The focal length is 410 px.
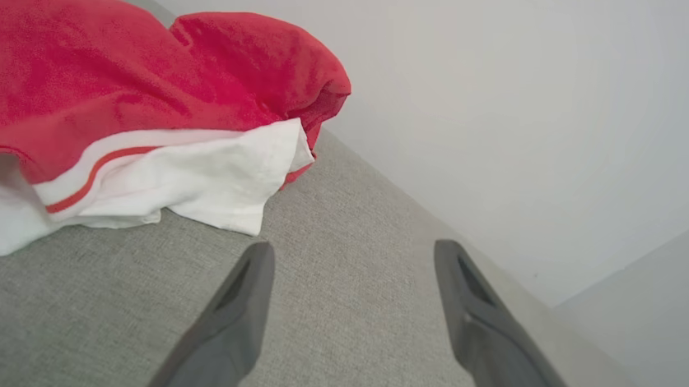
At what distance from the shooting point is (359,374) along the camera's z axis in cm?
22.0

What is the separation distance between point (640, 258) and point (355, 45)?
0.657 m

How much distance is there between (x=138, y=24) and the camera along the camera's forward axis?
19.3 cm

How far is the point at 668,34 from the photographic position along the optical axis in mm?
499

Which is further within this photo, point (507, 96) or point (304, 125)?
point (507, 96)

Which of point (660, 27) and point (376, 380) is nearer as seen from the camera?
point (376, 380)

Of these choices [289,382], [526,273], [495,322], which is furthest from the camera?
[526,273]

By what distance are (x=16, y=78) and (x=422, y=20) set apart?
452 mm

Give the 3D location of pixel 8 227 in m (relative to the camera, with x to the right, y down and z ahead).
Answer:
(-0.139, 0.014, 0.166)

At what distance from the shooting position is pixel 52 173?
0.480 ft

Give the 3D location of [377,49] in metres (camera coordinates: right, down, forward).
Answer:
(0.044, -0.192, 0.528)

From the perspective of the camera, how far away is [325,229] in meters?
0.280

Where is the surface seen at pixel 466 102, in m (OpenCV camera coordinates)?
(0.175, -0.131, 0.567)

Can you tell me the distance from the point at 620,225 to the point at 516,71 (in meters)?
0.366

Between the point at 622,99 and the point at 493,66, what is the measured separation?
202 mm

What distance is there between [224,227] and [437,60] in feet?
1.355

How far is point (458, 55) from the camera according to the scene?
0.529 meters

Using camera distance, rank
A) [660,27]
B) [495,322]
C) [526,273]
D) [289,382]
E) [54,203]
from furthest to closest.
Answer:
[526,273] > [660,27] > [289,382] > [54,203] > [495,322]

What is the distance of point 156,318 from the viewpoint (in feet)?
0.587

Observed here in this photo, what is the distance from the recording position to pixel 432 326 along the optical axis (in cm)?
27.9

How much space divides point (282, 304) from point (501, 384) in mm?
169

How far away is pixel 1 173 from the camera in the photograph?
17.3cm

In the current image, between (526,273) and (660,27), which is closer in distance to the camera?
(660,27)
